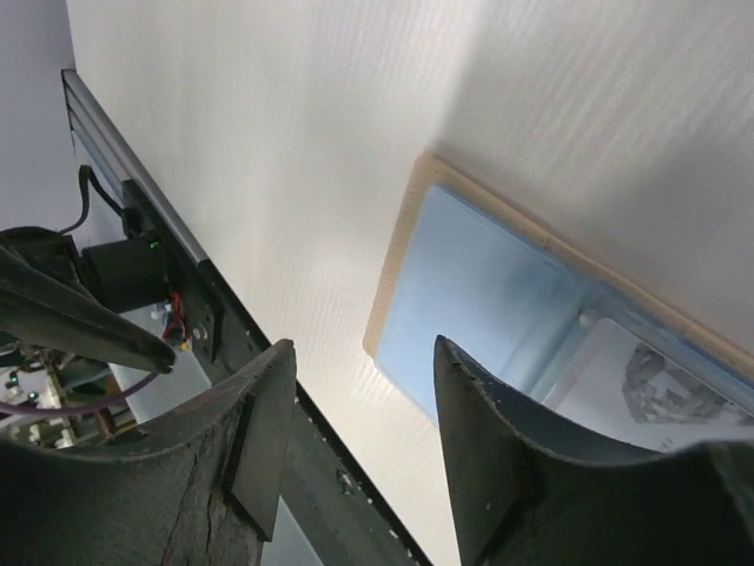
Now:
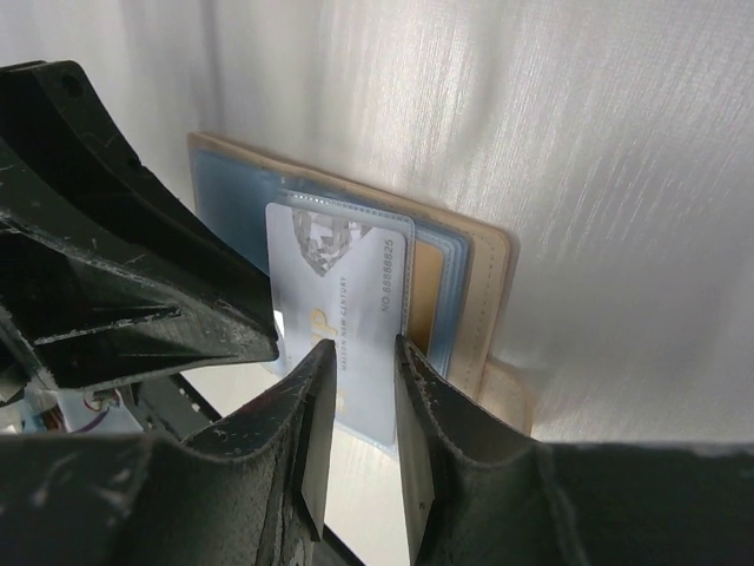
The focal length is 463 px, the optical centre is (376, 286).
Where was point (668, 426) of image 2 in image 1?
out of view
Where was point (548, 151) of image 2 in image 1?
out of view
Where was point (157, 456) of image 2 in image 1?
on the gripper
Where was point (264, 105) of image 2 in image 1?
[575, 174]
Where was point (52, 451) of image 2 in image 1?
on the gripper
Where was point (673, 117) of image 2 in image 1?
out of view
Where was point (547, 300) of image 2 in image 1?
out of view
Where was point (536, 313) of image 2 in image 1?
out of view
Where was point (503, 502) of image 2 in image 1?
on the gripper
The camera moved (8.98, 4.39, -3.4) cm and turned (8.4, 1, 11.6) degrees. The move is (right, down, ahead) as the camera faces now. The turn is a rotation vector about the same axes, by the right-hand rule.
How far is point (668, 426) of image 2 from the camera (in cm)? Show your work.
Match in image 1: out of view, so can't triangulate
Depth by eye ≈ 11.0 cm
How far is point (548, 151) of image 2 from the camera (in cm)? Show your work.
Match in image 1: out of view, so can't triangulate
Depth by eye ≈ 10.7 cm
